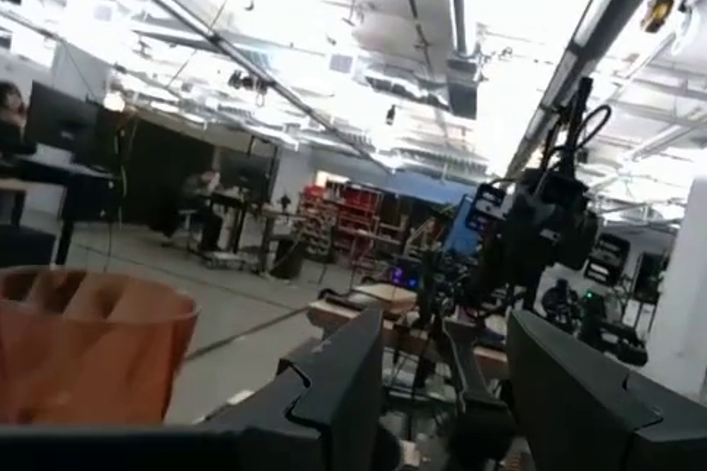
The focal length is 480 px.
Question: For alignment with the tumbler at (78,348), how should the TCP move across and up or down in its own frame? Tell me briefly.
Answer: Approximately 143 mm to the left and 45 mm down.

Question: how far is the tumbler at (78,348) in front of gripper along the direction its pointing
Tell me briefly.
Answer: It's 66 mm.

